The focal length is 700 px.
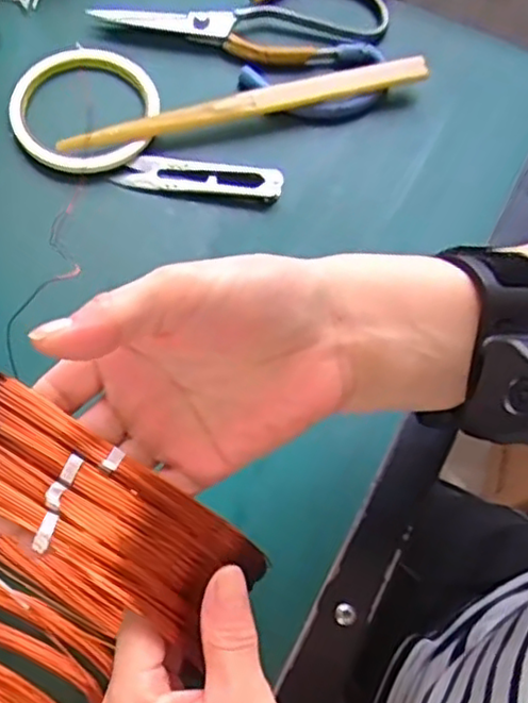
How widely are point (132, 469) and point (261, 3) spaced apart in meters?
0.370

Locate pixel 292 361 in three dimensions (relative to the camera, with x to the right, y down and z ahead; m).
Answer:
(0.009, 0.005, 0.249)

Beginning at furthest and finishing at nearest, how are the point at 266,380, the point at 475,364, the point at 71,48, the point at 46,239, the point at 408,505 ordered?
the point at 408,505, the point at 71,48, the point at 46,239, the point at 475,364, the point at 266,380

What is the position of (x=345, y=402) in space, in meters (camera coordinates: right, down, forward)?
(0.028, 0.020, 0.261)

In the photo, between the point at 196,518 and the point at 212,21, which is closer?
the point at 196,518

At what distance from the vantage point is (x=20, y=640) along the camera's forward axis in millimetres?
309

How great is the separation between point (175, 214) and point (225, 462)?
8.63 inches

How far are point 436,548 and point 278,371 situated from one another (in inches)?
13.94

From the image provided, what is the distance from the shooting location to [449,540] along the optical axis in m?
0.548

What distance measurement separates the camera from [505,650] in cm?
30.2

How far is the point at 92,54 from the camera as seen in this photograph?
1.543 feet

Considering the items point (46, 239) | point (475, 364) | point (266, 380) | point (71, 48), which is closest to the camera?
point (266, 380)

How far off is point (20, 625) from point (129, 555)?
0.114 meters

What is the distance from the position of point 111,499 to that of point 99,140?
26.7 centimetres

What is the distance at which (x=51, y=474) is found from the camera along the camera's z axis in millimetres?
248

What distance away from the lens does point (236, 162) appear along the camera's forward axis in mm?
449

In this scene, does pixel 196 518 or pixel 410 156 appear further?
pixel 410 156

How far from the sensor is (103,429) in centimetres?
26.4

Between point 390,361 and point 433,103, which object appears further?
point 433,103

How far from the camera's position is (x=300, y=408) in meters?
0.253

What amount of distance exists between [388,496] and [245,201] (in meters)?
0.253

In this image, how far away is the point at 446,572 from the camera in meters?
0.539

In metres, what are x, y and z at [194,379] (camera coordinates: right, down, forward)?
(-0.027, 0.011, 0.264)
